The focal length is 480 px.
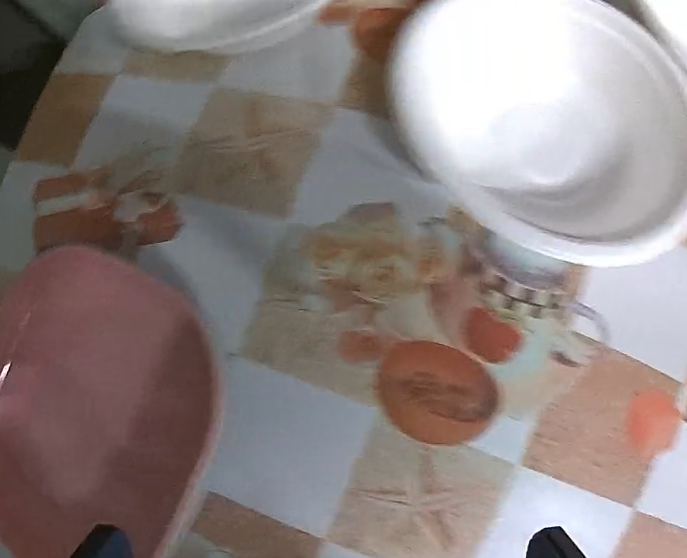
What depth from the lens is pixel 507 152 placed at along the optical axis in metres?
0.195

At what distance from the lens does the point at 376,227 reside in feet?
0.640

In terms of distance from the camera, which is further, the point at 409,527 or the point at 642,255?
the point at 409,527

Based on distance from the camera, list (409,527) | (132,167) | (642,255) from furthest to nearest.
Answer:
(132,167), (409,527), (642,255)

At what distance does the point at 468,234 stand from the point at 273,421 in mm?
111

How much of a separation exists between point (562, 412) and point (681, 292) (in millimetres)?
83

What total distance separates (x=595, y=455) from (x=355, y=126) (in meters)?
0.174

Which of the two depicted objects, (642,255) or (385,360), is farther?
(385,360)

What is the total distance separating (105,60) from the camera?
0.737ft

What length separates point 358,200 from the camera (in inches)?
7.77

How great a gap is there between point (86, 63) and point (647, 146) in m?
0.289

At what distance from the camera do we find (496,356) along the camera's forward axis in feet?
0.599

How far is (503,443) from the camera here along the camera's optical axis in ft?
0.579

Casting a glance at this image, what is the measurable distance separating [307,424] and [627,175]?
0.182m

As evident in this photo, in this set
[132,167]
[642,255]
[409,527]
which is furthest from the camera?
[132,167]

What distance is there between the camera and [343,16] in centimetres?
21.3

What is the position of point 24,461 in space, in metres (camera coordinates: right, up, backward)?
(-0.165, -0.085, -0.190)

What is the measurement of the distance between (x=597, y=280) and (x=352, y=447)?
4.97 inches

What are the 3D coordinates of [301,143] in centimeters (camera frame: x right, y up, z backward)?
(-1.8, 6.0, -20.4)

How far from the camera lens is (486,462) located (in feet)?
0.577

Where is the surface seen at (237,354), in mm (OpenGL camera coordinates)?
(-44, -31, -192)

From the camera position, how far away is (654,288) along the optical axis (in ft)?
0.591

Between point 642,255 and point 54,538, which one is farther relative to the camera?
point 54,538
